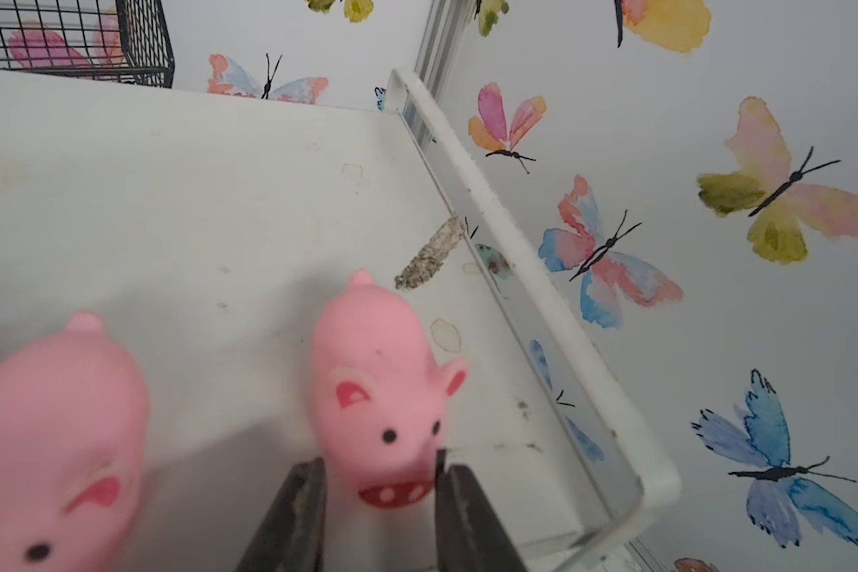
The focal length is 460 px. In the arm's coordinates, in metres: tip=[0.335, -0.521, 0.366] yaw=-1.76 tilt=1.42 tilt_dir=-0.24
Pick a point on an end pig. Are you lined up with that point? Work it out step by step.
End pig: at (377, 377)
Spot straight below the gripper: (375, 481)
Error right in the picture: about -0.004 m
Error up in the picture: about 0.011 m
Picture right, in the arm's axes = (cos(yaw), sin(yaw)) = (cos(-1.76), sin(-1.76)) = (-0.188, -0.982)
Picture up, in the arm's axes = (-sin(yaw), cos(yaw)) = (0.982, -0.188)
Move = error right * picture right + error up * picture up = -0.004 * (-0.188, -0.982) + 0.011 * (0.982, -0.188) = (0.012, 0.002) m
Target = tip + move = (0.335, -0.521) + (0.012, 0.002) = (0.347, -0.519) m
Distance to move = sqrt(0.012^2 + 0.002^2) = 0.012 m
Lined up (within 0.02 m)? 0.012 < 0.02, so yes
